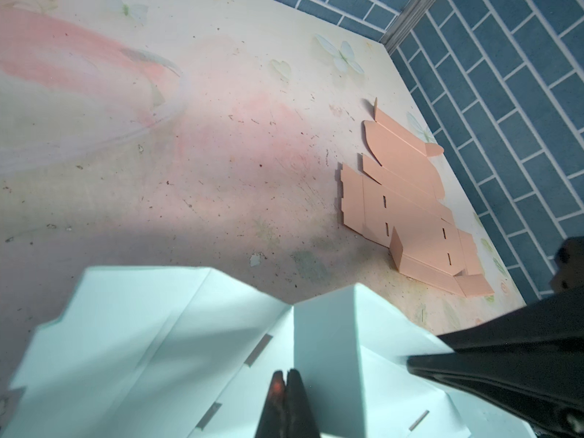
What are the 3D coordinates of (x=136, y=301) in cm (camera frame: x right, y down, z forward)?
(-5.3, 2.6, 8.0)

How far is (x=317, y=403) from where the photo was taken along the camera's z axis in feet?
0.273

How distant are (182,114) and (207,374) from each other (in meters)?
0.237

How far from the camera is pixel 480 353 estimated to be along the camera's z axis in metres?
0.115

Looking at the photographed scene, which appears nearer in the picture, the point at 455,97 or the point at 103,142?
the point at 103,142

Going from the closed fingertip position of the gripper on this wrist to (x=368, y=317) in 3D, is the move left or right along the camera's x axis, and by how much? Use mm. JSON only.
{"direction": "right", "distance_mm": 36}

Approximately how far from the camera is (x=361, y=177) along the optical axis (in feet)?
1.237

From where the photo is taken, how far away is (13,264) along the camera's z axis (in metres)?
0.146

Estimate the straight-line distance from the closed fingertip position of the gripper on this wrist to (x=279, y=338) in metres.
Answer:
0.028

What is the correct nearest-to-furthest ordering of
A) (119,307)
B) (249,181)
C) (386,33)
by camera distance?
(119,307) → (249,181) → (386,33)

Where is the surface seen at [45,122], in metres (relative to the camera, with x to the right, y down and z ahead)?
(-0.191, -0.070, 0.190)

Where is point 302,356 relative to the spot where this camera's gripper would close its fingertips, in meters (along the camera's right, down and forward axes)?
(0.008, -0.006, 0.007)

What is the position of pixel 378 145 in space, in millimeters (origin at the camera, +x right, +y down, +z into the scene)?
(149, -116, 440)

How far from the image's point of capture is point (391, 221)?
371 mm

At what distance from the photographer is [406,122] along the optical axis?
1.805 ft

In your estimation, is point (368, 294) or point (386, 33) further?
point (386, 33)

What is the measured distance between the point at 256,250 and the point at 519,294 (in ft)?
1.917

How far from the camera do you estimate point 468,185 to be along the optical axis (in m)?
0.618

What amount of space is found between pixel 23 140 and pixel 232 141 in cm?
16.5

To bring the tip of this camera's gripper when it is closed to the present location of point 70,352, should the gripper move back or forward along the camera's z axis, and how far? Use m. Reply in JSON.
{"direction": "back", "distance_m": 0.018}

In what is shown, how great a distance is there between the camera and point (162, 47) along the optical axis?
0.283 m

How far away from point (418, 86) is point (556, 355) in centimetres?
72.7

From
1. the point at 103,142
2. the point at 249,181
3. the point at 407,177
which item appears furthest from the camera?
the point at 407,177

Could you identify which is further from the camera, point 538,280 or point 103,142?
point 538,280

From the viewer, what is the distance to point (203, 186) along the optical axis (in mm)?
237

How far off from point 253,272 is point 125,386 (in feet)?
0.459

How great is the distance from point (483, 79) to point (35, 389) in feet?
2.564
